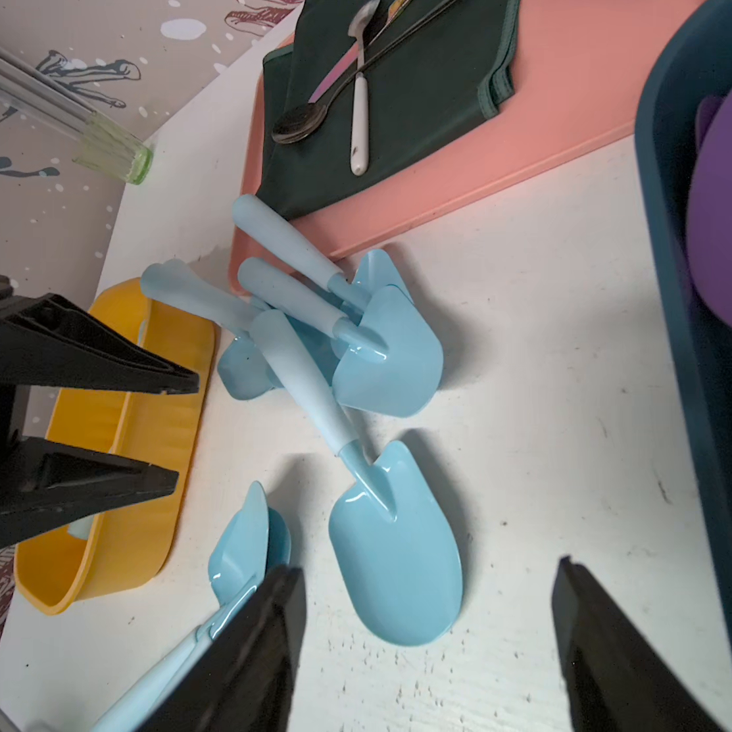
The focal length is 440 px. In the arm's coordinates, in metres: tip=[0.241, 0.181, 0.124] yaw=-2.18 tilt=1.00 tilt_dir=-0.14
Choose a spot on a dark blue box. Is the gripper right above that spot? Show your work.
Dark blue box: at (673, 216)
Going straight down, the gripper lands at: (587, 557)
Offset right in the image ≈ 0.057 m
Offset up in the image ≈ 0.098 m
Image right, in the arm's axes = (cos(yaw), sin(yaw)) = (cos(-2.18), sin(-2.18)) = (-0.572, -0.820)
Image up, in the arm's axes = (-sin(yaw), cos(yaw)) = (0.820, -0.572)
Move = offset right × image right + offset up × image up = 0.057 × (-0.572, -0.820) + 0.098 × (0.820, -0.572) = (0.048, -0.103) m
Goal = tip + move = (0.241, 0.181) + (0.048, -0.103) = (0.289, 0.078) m
Distance to move = √(0.048² + (-0.103)²) = 0.114 m
Lined up (within 0.02 m)? 0.114 ≥ 0.02, so no
